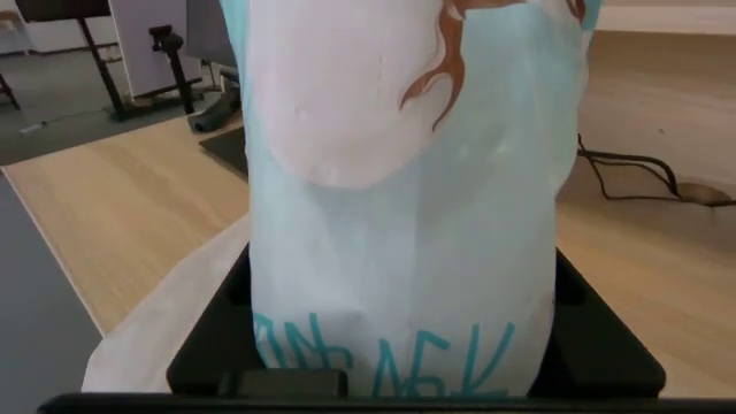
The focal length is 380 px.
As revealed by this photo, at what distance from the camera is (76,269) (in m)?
0.360

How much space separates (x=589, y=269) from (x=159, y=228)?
1.386 feet

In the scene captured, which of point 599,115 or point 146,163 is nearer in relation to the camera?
point 599,115

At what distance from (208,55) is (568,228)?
21.84 inches

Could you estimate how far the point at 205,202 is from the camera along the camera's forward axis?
45.0 cm

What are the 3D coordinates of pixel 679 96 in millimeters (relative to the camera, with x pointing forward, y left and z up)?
(395, -325, 117)

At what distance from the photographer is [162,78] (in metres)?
0.985

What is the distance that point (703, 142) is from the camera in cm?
40.0

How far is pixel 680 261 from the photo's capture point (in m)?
0.315

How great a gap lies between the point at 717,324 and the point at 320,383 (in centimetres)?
32.3

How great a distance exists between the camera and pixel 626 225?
0.359 metres

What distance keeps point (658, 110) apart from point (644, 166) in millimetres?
62

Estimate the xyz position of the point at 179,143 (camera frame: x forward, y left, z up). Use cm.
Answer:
(60.3, 30.0, 10.3)

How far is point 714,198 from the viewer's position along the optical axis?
39.0 cm

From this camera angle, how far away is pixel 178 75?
96.6cm

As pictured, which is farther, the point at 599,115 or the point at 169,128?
the point at 169,128

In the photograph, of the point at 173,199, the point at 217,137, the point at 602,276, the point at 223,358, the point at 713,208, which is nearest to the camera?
the point at 223,358

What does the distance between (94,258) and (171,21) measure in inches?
30.30

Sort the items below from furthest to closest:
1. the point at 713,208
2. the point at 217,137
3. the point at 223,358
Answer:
the point at 217,137
the point at 713,208
the point at 223,358

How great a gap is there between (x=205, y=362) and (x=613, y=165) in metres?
0.500

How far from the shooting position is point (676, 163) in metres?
0.423

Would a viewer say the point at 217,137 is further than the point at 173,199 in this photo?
Yes

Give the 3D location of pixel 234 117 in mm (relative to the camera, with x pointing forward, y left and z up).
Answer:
(664, 235, 158)
